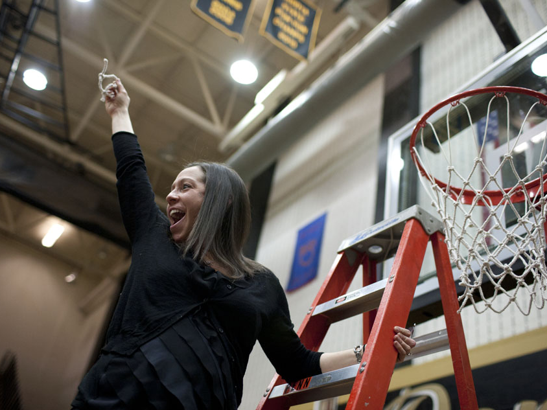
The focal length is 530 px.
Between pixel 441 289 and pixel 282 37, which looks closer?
pixel 441 289

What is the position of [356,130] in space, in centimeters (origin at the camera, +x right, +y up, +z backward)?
(90, 82, -585)

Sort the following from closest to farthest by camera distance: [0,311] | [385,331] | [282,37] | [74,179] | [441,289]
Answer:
[385,331]
[441,289]
[282,37]
[74,179]
[0,311]

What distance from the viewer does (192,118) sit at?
7702mm

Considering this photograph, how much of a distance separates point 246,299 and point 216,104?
24.9 feet

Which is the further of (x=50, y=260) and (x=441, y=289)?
(x=50, y=260)

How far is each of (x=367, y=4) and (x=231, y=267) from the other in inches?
226

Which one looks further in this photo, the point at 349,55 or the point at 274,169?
the point at 274,169

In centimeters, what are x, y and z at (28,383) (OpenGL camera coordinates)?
(-549, -401, -1182)

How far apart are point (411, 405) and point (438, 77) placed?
2.89m

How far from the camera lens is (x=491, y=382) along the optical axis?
9.55ft

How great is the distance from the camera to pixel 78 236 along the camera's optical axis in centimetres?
1321

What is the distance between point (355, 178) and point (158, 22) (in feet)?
13.1

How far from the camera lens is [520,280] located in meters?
2.07

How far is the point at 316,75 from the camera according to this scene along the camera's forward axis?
8.00 metres

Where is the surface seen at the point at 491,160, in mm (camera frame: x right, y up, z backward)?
(1173, 237, -2890)

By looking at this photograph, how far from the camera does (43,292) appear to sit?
42.6 ft

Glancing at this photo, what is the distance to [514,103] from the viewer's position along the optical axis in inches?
114

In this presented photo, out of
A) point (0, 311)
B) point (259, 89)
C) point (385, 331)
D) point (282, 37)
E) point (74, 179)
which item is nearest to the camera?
point (385, 331)

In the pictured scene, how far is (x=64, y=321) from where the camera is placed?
13193 millimetres

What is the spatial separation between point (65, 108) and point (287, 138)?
10.9 ft

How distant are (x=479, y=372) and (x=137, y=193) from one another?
2374 millimetres

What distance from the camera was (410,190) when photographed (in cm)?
328
